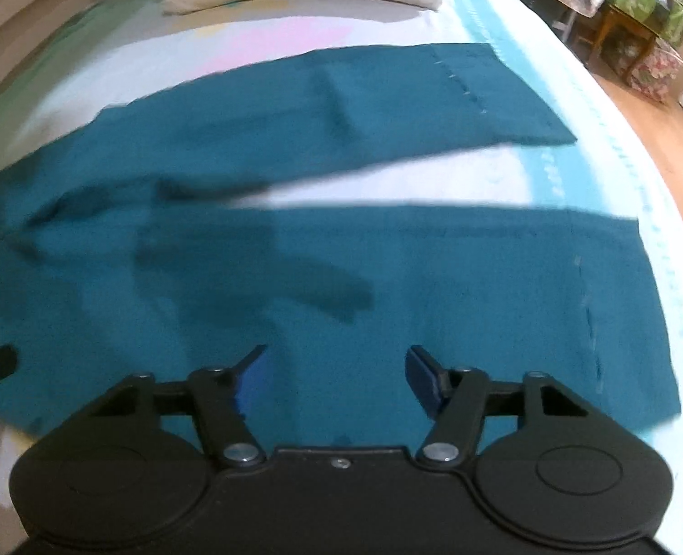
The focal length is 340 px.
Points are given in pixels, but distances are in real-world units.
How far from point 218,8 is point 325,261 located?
0.652 meters

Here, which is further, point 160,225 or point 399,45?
point 399,45

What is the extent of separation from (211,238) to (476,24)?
24.51 inches

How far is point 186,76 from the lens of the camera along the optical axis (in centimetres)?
40.5

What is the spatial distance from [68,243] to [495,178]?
1.364 ft

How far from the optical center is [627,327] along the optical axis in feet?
0.728

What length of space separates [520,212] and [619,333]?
0.142 metres

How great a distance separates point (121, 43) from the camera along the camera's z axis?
20.08 inches

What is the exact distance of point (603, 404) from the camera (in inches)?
7.59

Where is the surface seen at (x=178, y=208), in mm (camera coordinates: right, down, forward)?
(-138, -59, 262)

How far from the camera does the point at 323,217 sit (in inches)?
10.26

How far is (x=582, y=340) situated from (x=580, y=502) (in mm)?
236

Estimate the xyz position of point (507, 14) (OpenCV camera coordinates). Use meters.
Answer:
(0.376, -0.600, 0.531)

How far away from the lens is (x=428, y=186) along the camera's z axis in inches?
11.64

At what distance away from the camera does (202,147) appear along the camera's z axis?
0.297 meters

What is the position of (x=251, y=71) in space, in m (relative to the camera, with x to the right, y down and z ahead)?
(-0.113, -0.259, 0.362)

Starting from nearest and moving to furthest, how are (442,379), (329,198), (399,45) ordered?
(442,379), (329,198), (399,45)

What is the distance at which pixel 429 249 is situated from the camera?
0.249 m

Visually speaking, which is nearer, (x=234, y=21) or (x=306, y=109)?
(x=306, y=109)

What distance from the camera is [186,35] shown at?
480mm

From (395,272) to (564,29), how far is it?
1580 millimetres

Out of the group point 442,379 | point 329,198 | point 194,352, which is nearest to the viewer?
point 442,379

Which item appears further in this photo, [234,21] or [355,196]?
[234,21]
